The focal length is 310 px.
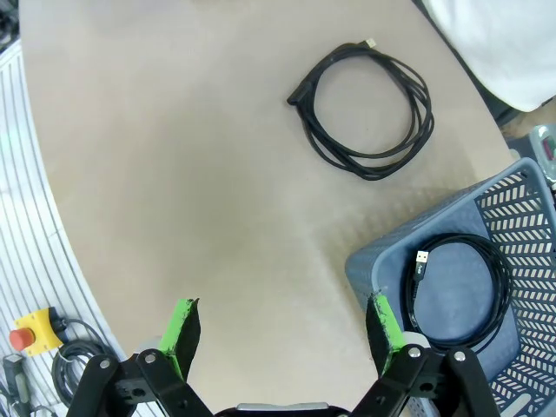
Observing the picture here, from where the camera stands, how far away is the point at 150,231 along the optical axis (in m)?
0.34

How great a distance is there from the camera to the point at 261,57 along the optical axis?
1.196 feet

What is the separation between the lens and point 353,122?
363 mm

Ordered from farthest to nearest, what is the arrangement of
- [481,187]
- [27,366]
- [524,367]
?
[27,366]
[524,367]
[481,187]

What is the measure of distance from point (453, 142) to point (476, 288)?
0.648 feet

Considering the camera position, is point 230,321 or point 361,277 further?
point 230,321

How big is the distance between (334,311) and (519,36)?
43.4 cm

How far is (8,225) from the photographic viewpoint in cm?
47.0

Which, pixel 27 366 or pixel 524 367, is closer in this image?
pixel 524 367

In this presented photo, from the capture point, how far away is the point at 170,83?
0.36m

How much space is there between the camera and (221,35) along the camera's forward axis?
0.36 meters

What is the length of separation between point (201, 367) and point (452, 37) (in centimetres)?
55.7

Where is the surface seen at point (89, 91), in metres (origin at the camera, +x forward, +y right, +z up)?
(0.352, -0.256, 0.167)

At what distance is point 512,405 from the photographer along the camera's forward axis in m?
0.27

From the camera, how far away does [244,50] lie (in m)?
0.36

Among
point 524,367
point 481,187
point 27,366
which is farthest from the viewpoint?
point 27,366

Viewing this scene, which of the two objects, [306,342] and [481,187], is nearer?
[481,187]

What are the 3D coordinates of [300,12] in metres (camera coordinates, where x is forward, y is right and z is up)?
(0.373, 0.030, 0.279)

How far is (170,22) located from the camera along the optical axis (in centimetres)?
36.4

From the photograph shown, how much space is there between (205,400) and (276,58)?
43.2 cm

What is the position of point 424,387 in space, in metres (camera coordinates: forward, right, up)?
(0.085, 0.048, -0.057)

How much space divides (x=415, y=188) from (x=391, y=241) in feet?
0.44

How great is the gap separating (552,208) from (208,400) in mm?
445
